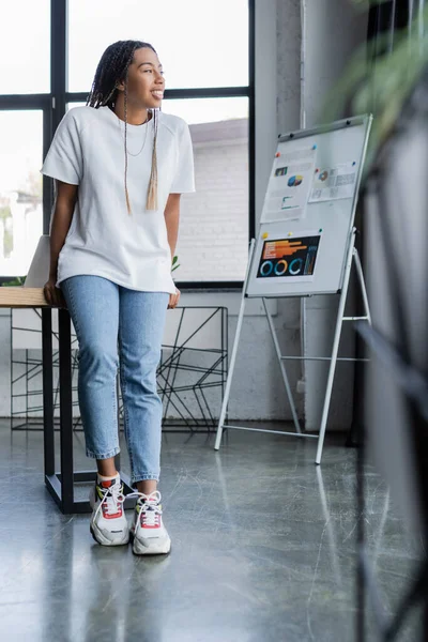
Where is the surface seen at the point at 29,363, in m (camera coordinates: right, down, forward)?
(-1.10, 0.25, 4.50)

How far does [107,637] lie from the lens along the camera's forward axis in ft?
4.38

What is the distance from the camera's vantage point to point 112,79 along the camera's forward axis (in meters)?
2.04

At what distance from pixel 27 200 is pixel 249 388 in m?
1.82

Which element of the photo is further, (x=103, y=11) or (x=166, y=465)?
(x=103, y=11)

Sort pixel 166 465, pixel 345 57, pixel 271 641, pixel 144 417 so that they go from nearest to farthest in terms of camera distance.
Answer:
pixel 271 641 → pixel 144 417 → pixel 166 465 → pixel 345 57

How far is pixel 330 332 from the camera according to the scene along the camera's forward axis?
399cm

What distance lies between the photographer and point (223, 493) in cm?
255

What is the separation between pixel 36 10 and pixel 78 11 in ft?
0.87

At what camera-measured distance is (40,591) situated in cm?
158

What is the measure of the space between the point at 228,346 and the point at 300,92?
5.07ft

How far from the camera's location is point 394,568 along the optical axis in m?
1.70

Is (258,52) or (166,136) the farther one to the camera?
(258,52)

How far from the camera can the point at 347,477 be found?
9.20ft

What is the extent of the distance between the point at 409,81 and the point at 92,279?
155 centimetres

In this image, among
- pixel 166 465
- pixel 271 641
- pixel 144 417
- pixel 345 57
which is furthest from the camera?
pixel 345 57

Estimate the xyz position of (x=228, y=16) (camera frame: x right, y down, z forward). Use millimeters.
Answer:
(88, -1856, 4609)

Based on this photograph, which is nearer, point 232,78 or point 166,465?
point 166,465

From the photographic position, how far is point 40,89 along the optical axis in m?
4.68

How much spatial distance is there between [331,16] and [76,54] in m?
1.61

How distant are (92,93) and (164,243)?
48cm

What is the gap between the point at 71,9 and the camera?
4.68 m

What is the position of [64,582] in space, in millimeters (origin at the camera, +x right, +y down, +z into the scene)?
(-323, 566, 1636)
